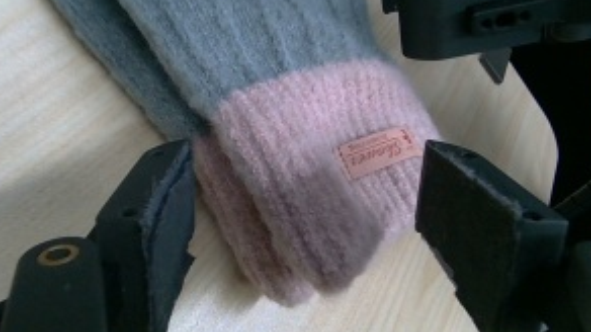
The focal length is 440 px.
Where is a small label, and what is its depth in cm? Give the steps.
Location: (377, 152)
Endpoints: (373, 135), (385, 167)
Size in the image = √((385 − 373)² + (167 − 135)²) = 34 px
True size ≈ 1.1 cm
Distance = focal length × true size / size in the image = 440 × 1.1 / 34 = 14.2 cm
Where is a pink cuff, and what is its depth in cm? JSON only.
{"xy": [316, 177], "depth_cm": 12.1}
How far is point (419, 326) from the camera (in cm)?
16.5
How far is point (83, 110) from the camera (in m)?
0.117
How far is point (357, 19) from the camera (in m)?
0.179
